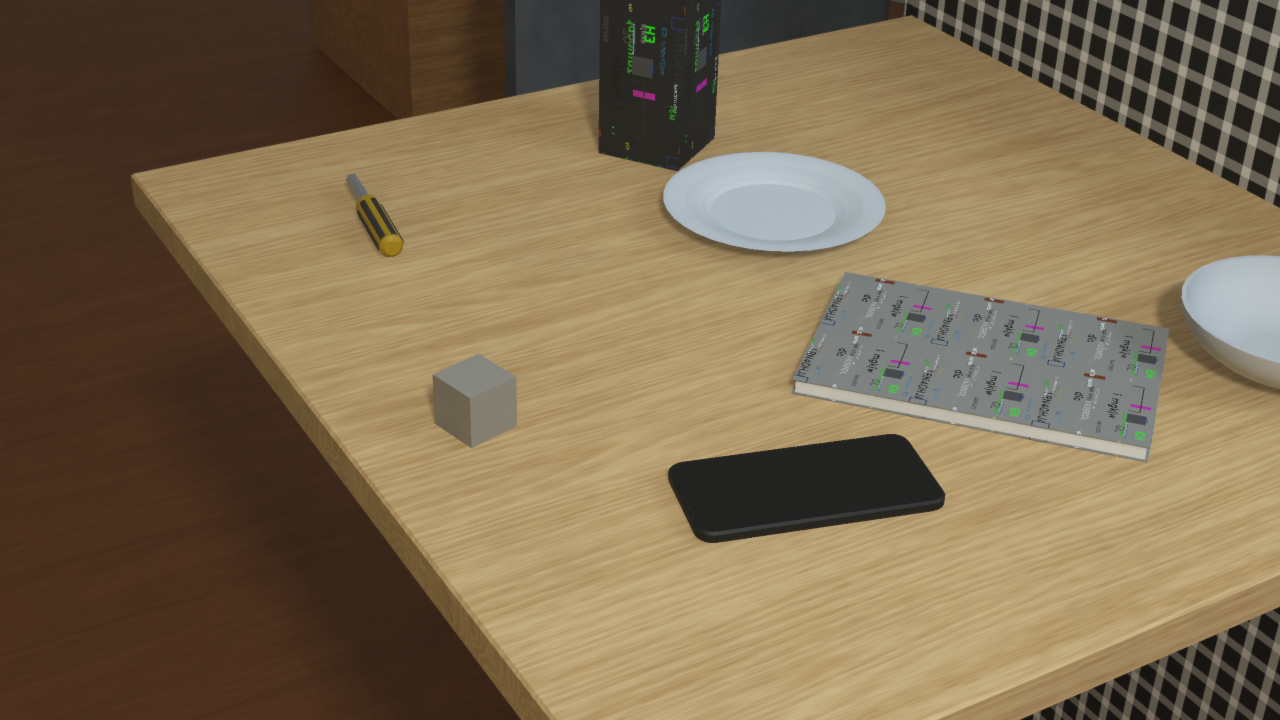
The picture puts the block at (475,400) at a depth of 1.07 m.
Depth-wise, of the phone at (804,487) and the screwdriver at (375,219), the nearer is the phone.
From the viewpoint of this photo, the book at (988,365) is 1.16 m away.
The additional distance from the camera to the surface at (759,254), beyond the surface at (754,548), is 0.30 m.
